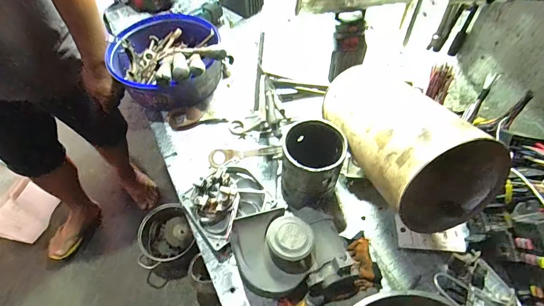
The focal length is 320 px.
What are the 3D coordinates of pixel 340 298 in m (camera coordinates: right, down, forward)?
(0.093, 0.197, 0.426)

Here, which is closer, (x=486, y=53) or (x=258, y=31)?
(x=486, y=53)

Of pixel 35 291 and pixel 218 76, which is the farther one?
pixel 35 291

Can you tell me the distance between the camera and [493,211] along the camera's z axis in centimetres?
48.2

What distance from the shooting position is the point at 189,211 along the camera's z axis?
504 millimetres

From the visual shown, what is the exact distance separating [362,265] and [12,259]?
1.63m

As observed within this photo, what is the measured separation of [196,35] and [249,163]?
1.185 feet

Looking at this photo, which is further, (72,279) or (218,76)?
(72,279)

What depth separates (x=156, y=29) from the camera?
0.72 m

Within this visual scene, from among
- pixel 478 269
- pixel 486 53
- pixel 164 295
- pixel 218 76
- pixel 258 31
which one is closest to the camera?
pixel 478 269

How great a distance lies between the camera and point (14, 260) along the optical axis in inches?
55.37

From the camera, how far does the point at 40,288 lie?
4.436 ft

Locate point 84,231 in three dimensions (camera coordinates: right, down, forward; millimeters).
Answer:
(-824, 344, 1384)

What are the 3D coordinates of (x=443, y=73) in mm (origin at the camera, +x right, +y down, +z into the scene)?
(248, -115, 455)

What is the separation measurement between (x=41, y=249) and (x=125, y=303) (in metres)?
0.49

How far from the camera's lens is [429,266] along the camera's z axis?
1.549 feet

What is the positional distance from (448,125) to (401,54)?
1.548 feet

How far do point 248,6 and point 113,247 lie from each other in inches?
45.33

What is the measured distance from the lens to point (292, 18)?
0.83 m

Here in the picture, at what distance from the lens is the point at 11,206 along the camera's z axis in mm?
1212

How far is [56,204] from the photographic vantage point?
4.694 feet

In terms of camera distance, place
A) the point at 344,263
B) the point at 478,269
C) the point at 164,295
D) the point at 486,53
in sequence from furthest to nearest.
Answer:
the point at 164,295 > the point at 486,53 > the point at 478,269 > the point at 344,263

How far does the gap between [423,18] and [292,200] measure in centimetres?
47.8
